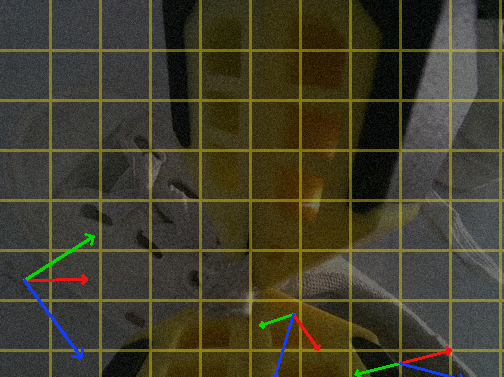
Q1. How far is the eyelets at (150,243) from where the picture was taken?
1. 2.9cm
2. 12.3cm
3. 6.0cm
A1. 2

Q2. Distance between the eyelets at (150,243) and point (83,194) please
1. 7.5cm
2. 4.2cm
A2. 2

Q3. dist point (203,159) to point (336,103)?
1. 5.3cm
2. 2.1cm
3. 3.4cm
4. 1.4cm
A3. 3

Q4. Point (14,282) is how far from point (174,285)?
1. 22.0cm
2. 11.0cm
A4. 2

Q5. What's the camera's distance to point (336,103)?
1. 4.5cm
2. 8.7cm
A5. 1

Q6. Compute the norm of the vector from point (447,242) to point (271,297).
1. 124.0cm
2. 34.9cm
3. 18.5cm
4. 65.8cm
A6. 3

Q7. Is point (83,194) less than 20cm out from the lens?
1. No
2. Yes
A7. 2

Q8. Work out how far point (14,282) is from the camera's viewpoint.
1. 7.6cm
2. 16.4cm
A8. 2

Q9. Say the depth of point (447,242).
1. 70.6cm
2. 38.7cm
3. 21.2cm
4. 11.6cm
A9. 3

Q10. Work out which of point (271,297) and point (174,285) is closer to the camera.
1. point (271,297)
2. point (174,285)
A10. 1

